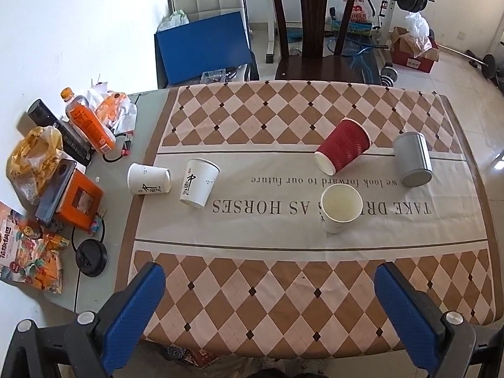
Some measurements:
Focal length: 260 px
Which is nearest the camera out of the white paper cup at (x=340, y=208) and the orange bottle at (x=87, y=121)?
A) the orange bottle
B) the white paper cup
B
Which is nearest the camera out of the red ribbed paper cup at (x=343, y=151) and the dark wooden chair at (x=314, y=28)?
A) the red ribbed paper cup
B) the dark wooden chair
A
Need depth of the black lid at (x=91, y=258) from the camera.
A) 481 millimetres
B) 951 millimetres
A
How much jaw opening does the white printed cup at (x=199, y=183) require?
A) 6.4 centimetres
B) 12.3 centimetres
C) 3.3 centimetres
A
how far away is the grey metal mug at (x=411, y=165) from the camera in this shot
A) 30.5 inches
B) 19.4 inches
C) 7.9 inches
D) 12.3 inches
B
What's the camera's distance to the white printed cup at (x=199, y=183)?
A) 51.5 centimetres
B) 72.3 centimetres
A
